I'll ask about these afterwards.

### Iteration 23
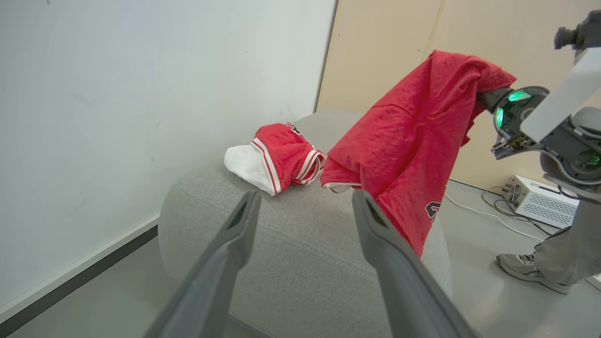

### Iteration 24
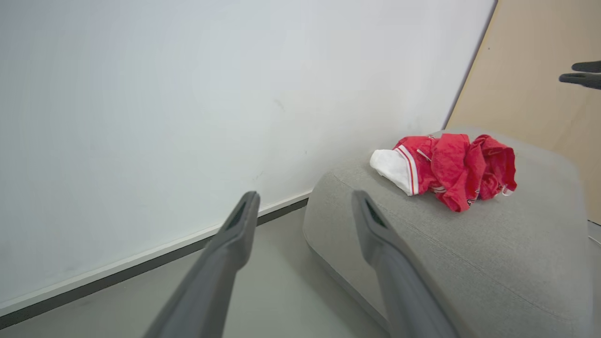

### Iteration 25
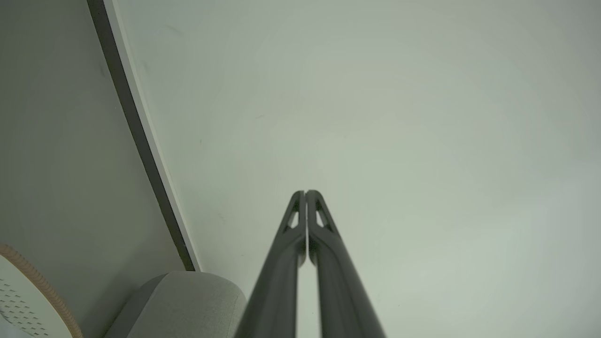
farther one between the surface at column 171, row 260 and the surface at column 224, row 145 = the surface at column 171, row 260
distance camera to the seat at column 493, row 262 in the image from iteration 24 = 36 cm
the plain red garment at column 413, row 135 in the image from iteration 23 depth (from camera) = 23 cm
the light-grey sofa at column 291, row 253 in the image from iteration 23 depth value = 35 cm
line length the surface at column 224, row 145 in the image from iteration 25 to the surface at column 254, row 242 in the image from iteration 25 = 39 cm
